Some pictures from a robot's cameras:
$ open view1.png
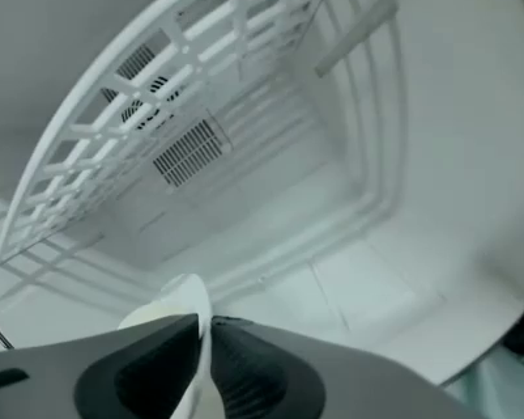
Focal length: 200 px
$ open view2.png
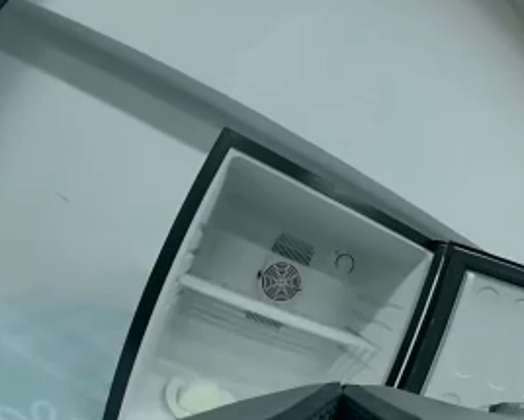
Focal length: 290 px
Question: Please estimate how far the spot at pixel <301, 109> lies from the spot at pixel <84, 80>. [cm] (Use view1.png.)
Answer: Approximately 21.3 centimeters.

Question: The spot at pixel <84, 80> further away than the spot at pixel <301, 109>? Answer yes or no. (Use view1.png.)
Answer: No.

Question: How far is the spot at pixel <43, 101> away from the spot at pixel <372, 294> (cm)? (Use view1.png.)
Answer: Approximately 44.1 centimeters.

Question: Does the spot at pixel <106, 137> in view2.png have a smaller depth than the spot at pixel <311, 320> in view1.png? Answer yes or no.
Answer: No.

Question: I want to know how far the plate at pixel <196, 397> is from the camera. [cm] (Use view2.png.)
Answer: Approximately 44.3 centimeters.

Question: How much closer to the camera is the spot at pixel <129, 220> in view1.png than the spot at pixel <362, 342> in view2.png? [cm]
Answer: 23.8 centimeters.

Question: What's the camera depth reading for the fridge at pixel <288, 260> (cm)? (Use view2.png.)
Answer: Approximately 61.0 centimeters.

